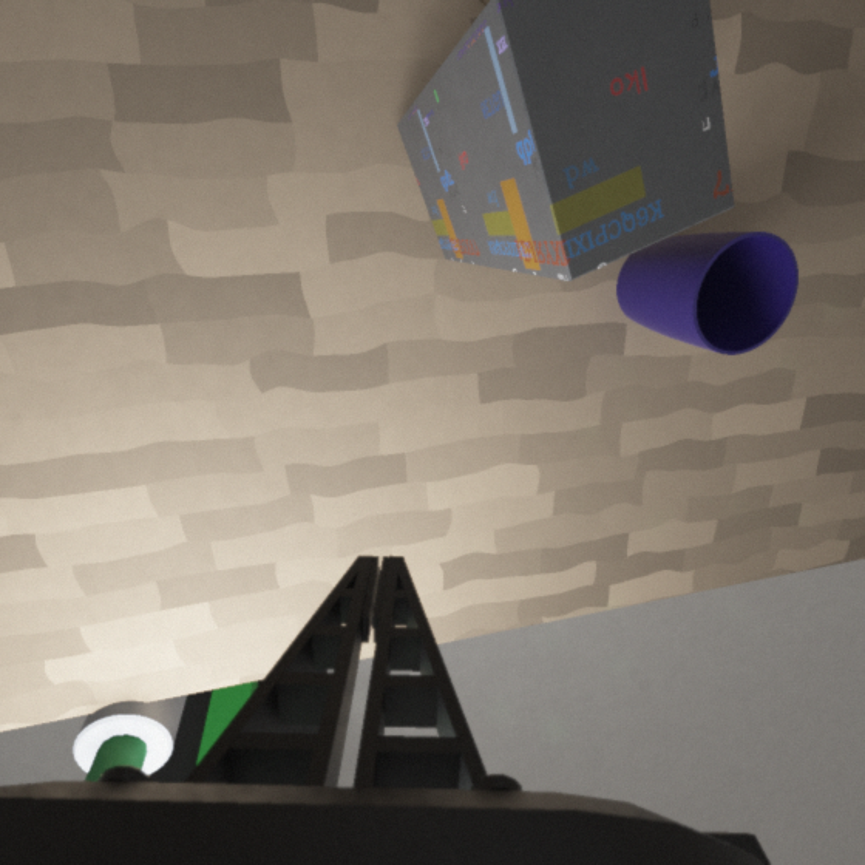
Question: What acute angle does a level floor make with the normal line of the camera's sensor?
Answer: 66°

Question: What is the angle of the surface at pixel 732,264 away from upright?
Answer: 3°

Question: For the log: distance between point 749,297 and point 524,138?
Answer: 32 centimetres

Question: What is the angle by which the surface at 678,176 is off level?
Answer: 0°

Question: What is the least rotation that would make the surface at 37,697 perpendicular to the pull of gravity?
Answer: 0°

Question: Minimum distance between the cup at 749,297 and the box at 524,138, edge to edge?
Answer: 9 centimetres

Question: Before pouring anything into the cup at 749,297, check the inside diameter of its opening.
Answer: 8 centimetres

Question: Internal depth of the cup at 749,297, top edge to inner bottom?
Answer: 11 centimetres

